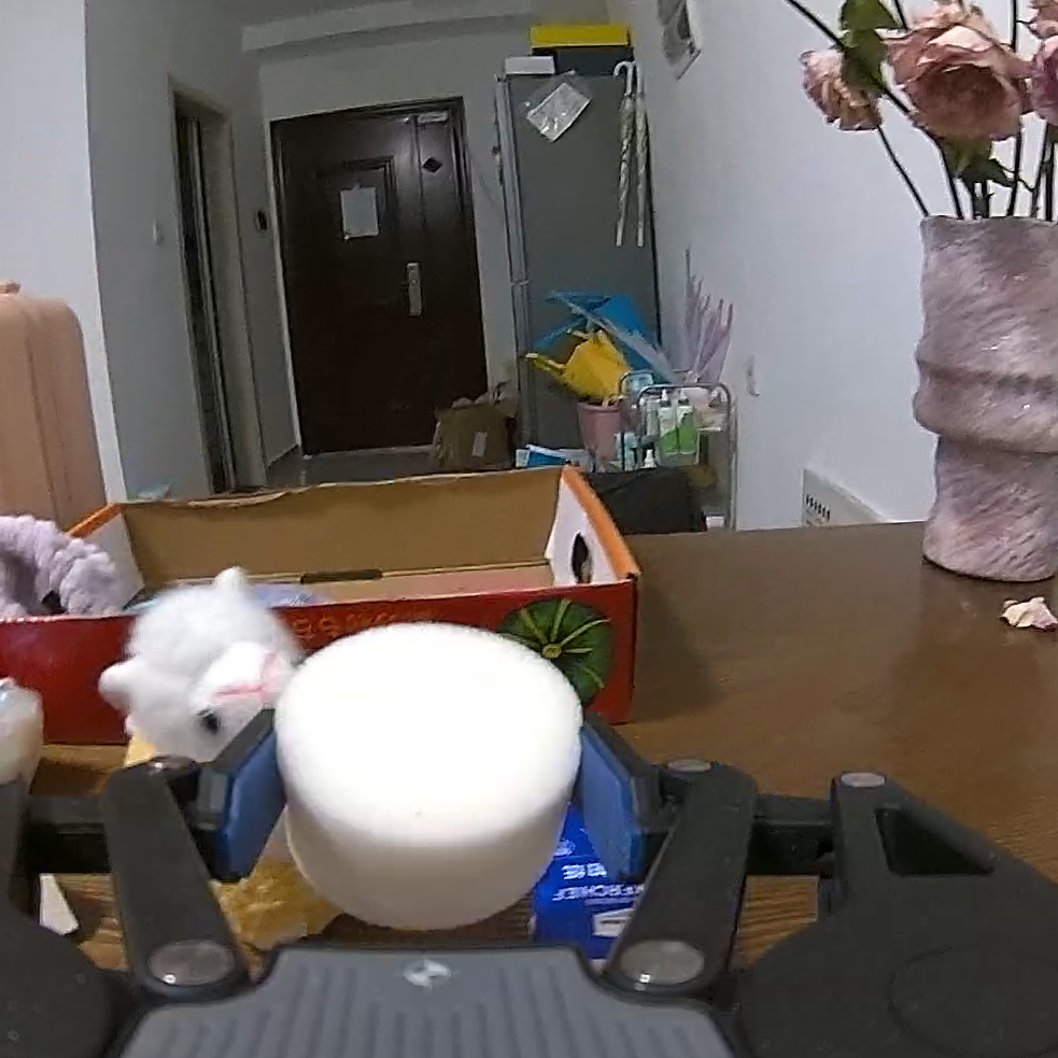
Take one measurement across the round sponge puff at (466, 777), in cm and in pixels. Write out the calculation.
Physical size ≈ 4.4 cm
Edge pixels: (283, 777), (576, 777)
Size in pixels = 576 - 283 = 293 px
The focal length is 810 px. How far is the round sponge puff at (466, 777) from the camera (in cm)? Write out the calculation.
Depth = focal length × physical size / size in pixels = 810 × 4.4 / 293 = 12.2 cm
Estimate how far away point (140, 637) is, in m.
0.198
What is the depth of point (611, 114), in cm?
260.7
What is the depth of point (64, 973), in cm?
5.1
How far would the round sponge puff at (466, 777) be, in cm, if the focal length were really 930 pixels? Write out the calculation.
Depth = focal length × physical size / size in pixels = 930 × 4.4 / 293 = 14.0 cm
